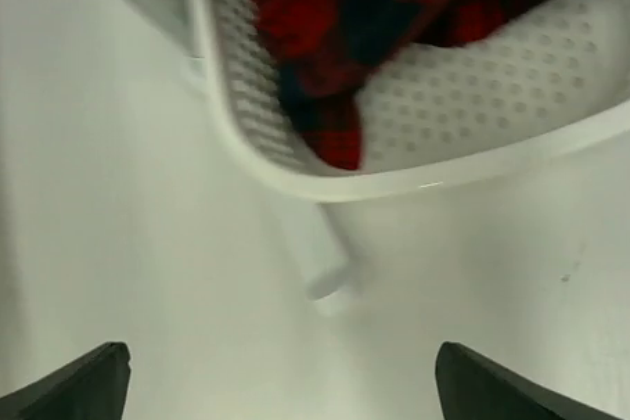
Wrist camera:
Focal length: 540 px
> How much approach distance remains between the fingertips and the white basket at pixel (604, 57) in inches?
8.3
> Camera view: the white basket left or right of the gripper?
right
